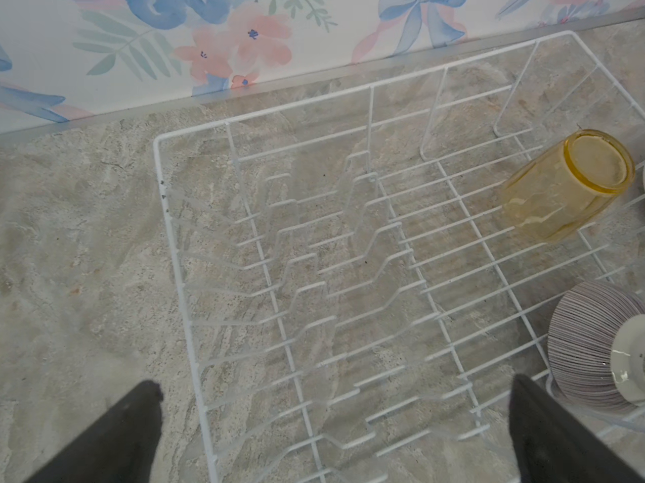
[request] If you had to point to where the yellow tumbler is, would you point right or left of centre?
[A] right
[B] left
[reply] A
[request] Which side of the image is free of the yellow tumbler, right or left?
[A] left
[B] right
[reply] A
